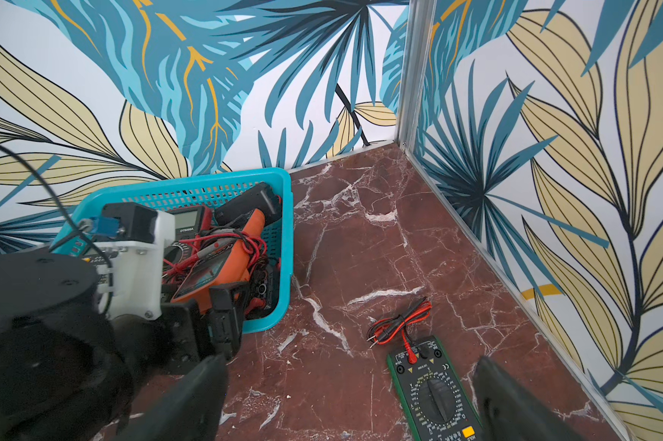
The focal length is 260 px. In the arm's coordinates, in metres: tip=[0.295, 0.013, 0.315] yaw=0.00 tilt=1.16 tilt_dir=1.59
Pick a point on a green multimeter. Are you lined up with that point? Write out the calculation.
Green multimeter: pixel (437, 397)
Going straight down, the gripper lands at: (359, 427)
Offset right in the picture ≈ 0.098 m
Offset up in the picture ≈ 0.027 m
Picture right, in the arm's axes = (cos(yaw), sin(yaw)) = (cos(0.00), sin(0.00)) = (1.000, 0.000)
Picture up, in the arm's axes = (-sin(yaw), cos(yaw)) = (0.000, 1.000)
Move = offset right × picture right + offset up × picture up = 0.098 × (1.000, 0.000) + 0.027 × (0.000, 1.000) = (0.098, 0.027) m
Target = tip + move = (0.295, 0.013) + (0.098, 0.027) = (0.393, 0.040) m
Length of the move = √(0.098² + 0.027²) = 0.102 m
Lined up (within 0.02 m)? 0.102 ≥ 0.02, so no
